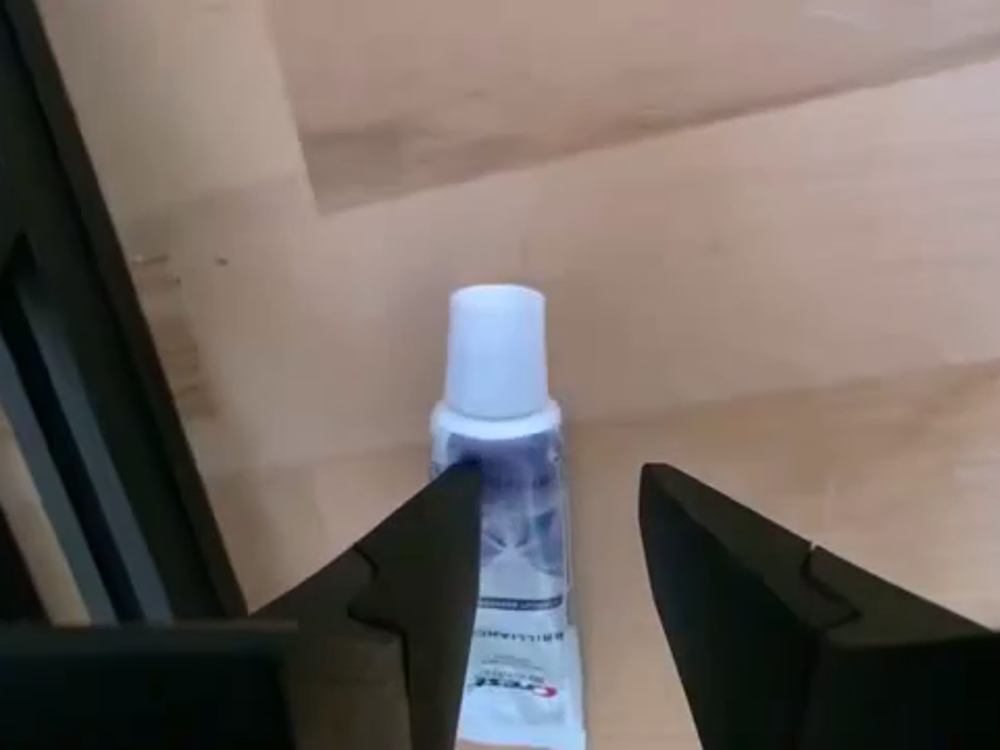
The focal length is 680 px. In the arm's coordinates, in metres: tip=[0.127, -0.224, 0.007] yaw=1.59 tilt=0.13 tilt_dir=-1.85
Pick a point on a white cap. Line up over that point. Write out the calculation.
White cap: at (494, 336)
Going straight down, the gripper lands at: (569, 466)
Error right in the image ≈ -0.015 m
Error up in the image ≈ 0.023 m
Image right, in the arm's axes = (cos(yaw), sin(yaw)) = (cos(1.59), sin(1.59)) = (-0.019, 1.000)
Image up, in the arm's axes = (-sin(yaw), cos(yaw)) = (-1.000, -0.019)
Move = error right * image right + error up * image up = -0.015 * (-0.019, 1.000) + 0.023 * (-1.000, -0.019) = (-0.023, -0.015) m
New position = tip + move = (0.127, -0.224) + (-0.023, -0.015) = (0.104, -0.239) m
Length of the move = sqrt((-0.023)^2 + (-0.015)^2) = 0.027 m
Lined up to begin with (within 0.02 m)? 0.027 >= 0.02, so no
